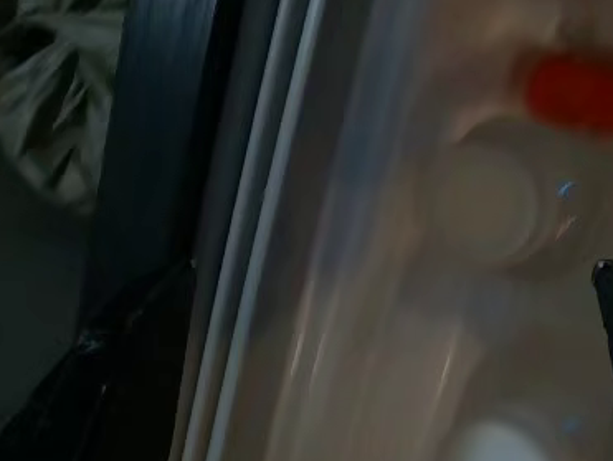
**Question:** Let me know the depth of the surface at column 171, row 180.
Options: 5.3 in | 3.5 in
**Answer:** 5.3 in

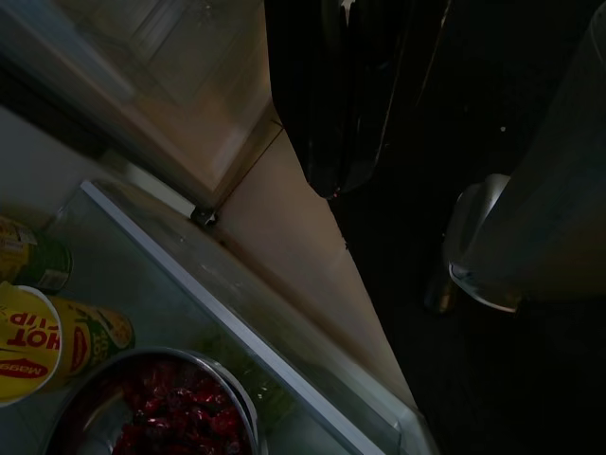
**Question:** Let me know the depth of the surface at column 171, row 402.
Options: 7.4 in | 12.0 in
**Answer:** 12.0 in

